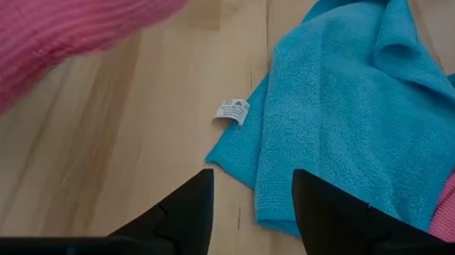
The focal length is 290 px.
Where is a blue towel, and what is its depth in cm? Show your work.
Position in the image: (355, 106)
Edges: (270, 68), (446, 178)
Span in pixels = sqrt((446 - 270)^2 + (178 - 68)^2) = 208 px
True span ≈ 14.6 cm
Depth = focal length * true span / span in pixels = 290 * 14.6 / 208 = 20.4 cm
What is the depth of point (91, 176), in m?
0.184
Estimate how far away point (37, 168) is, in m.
0.181
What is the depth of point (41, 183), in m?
0.177
